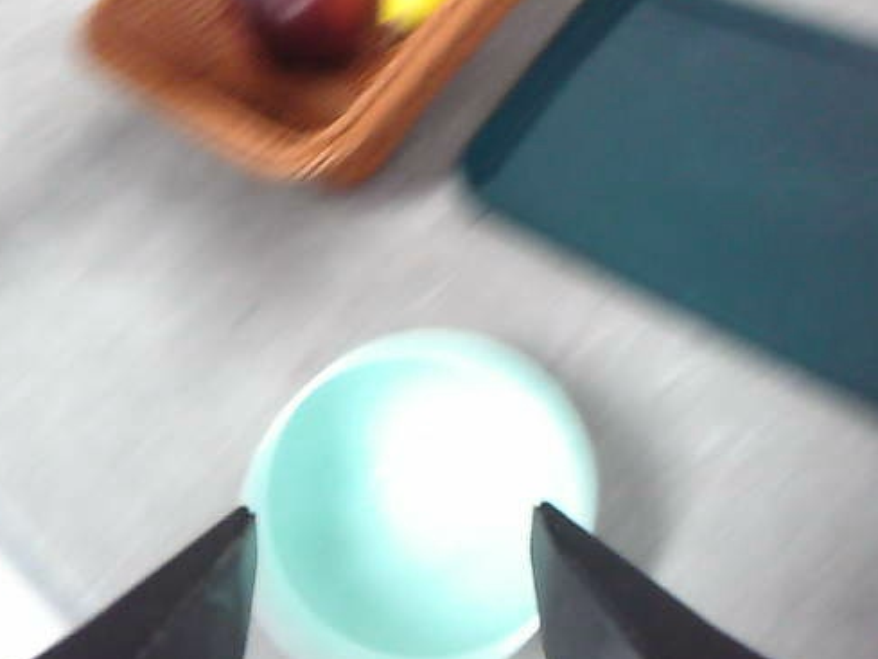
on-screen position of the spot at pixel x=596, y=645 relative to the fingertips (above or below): Below.
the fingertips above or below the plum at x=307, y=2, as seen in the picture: Below.
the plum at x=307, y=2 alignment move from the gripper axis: 4.0 cm left; 8.1 cm up.
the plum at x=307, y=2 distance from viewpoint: 39.7 cm.
